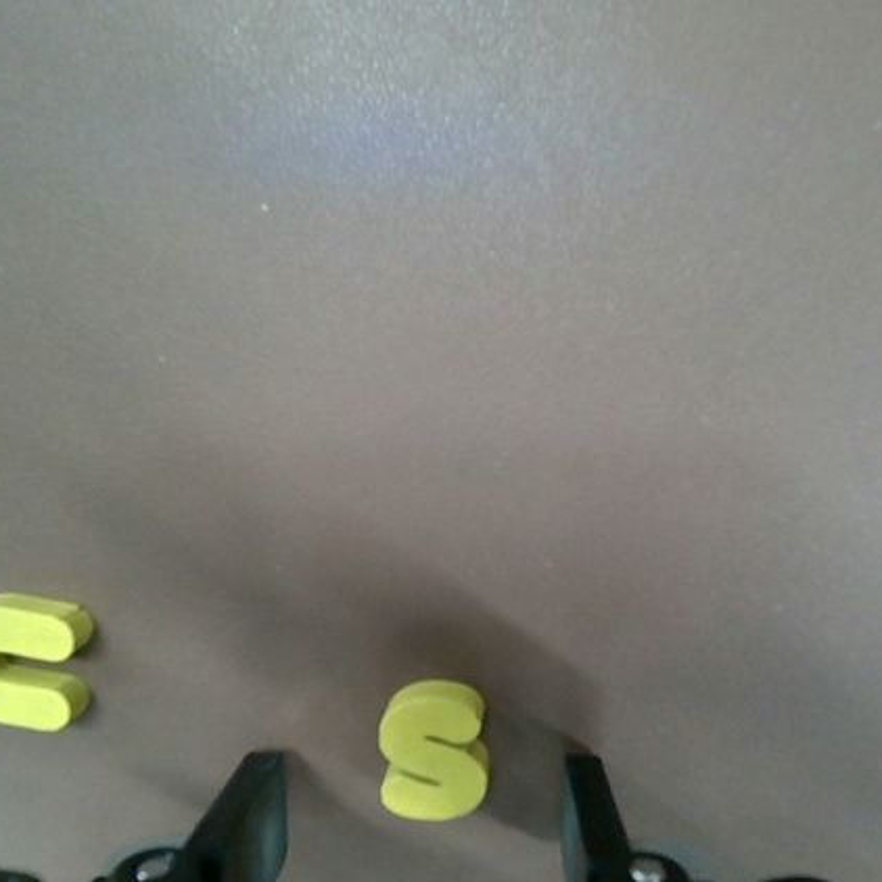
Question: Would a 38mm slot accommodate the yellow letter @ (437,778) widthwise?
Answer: yes

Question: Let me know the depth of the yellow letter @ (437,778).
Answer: 14.8cm

